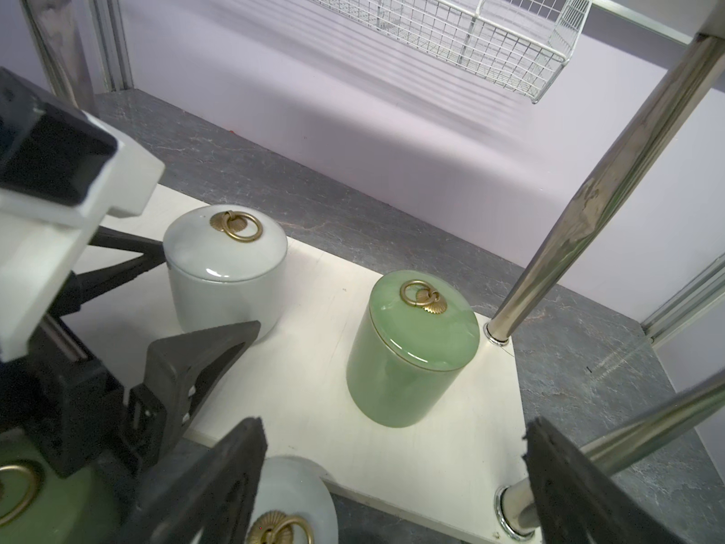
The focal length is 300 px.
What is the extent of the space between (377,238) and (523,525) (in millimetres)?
395

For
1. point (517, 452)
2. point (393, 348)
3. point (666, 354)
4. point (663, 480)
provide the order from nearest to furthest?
point (393, 348), point (517, 452), point (663, 480), point (666, 354)

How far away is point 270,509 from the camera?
0.168 meters

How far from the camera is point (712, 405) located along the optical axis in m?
0.107

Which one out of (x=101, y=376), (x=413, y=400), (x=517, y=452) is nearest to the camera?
(x=101, y=376)

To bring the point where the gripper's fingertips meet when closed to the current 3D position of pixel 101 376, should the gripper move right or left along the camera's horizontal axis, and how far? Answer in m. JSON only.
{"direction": "left", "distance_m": 0.115}

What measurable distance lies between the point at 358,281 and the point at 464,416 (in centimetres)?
16.4

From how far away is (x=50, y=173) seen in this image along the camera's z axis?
10.4 cm

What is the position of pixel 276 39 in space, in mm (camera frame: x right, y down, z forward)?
(-144, -372, 528)

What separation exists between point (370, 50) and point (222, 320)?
471 millimetres

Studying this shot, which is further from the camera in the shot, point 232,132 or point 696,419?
point 232,132

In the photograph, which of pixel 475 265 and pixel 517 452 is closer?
pixel 517 452

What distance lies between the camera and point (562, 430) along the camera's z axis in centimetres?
34.8

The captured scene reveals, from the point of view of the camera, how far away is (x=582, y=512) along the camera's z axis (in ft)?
0.209

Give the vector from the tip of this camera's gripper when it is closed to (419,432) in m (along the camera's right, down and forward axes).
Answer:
(0.036, 0.068, 0.143)

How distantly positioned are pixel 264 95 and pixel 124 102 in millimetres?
261

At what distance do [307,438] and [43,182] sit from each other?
18.6cm

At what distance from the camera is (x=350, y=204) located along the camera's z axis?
1.891 ft

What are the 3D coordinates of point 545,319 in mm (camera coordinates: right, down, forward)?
(312, 74, 489)

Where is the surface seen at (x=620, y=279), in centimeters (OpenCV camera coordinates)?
(50.5, 1.3, 54.8)

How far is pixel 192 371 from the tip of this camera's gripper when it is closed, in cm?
10.0

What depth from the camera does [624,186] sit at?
0.208 metres

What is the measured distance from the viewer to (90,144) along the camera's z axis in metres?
0.108

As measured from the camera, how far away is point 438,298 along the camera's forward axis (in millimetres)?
201

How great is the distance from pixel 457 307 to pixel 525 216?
0.429 meters

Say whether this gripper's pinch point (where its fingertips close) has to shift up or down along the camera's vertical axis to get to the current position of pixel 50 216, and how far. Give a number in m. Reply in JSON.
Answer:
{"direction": "up", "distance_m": 0.065}

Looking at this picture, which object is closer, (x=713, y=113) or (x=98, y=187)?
(x=98, y=187)
